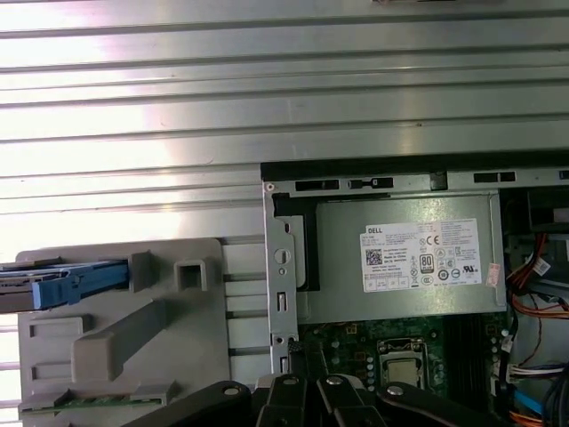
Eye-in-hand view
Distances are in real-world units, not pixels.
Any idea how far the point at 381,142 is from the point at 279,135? Approx. 0.113 metres
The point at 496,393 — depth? Approx. 0.351 metres
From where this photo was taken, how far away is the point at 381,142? Approx. 0.388 metres
